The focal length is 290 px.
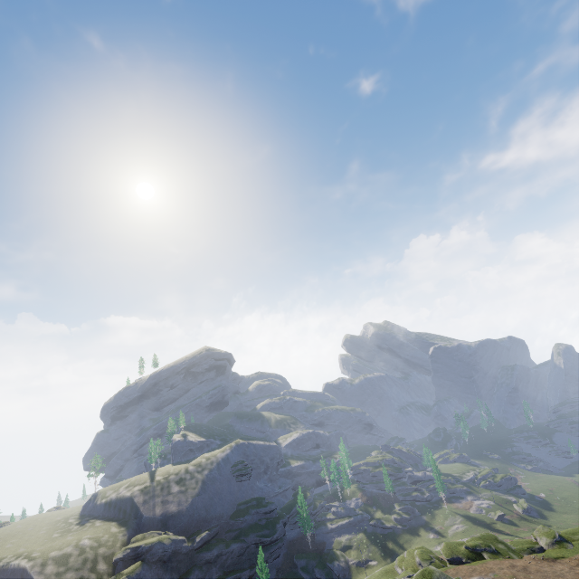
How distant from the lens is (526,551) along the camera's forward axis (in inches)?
1736

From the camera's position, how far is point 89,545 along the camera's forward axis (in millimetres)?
70125

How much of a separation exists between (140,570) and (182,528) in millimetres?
15536

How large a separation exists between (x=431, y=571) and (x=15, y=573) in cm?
8982

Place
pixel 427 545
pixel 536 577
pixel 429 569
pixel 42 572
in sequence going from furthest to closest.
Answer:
pixel 427 545 → pixel 42 572 → pixel 536 577 → pixel 429 569

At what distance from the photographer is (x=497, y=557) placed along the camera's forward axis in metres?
42.4

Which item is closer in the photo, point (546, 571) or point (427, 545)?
point (546, 571)

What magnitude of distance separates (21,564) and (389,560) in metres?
88.2

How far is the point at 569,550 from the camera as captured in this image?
4350 cm

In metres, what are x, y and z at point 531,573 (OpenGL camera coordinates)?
(32.11, -37.63, -38.41)

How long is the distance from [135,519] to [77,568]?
15.7 m

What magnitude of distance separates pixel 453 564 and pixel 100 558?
76.5 meters

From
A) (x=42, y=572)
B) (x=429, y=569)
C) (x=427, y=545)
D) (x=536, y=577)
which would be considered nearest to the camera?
(x=429, y=569)

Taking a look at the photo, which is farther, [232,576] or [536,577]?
[232,576]

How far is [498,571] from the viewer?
39188 millimetres

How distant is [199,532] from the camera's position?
253 ft

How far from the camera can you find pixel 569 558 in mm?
41875

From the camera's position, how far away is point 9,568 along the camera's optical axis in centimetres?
6500

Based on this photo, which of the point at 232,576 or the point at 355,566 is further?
the point at 355,566

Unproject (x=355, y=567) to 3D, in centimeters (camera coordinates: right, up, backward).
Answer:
(1776, -7429, -7731)

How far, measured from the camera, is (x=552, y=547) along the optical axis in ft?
147

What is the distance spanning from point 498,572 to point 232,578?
6294cm

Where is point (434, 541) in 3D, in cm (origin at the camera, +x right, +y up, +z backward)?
(3897, -6761, -7769)
